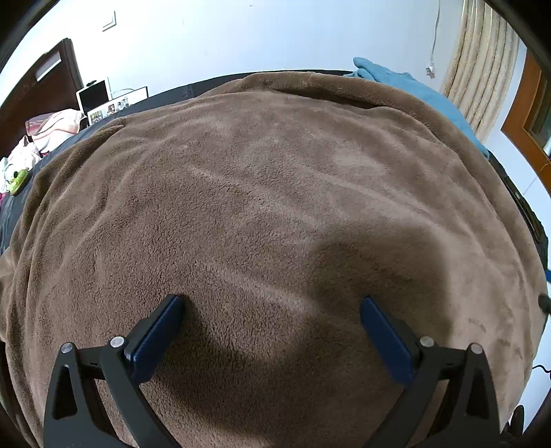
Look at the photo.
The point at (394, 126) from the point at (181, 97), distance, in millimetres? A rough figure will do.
354
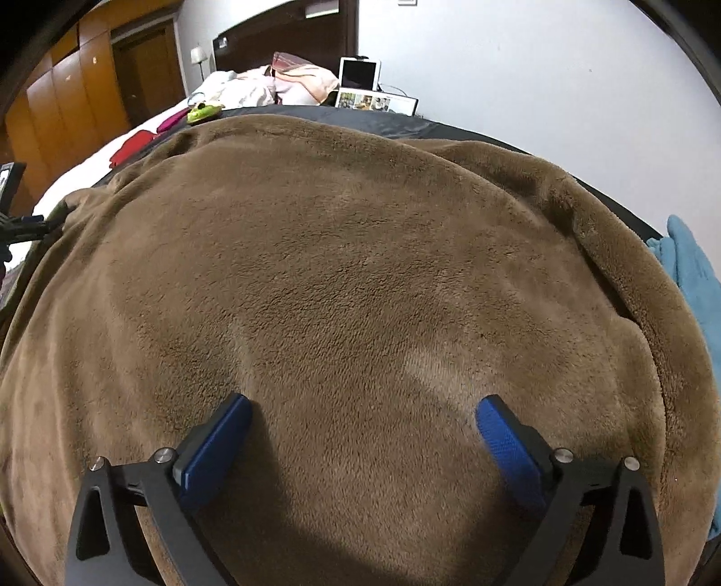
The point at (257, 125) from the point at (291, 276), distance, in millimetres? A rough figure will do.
214
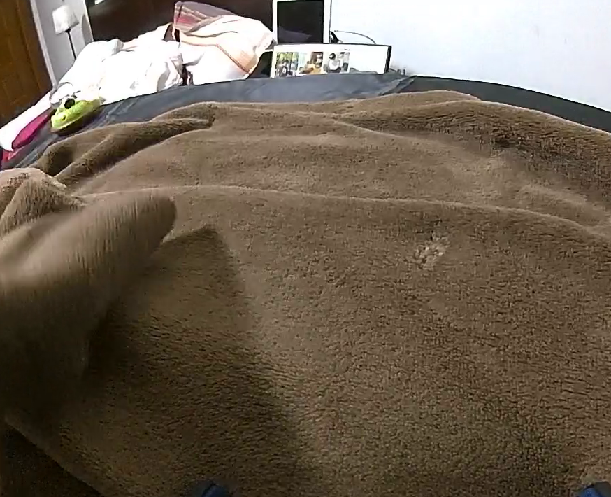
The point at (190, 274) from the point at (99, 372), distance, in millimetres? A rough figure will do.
53
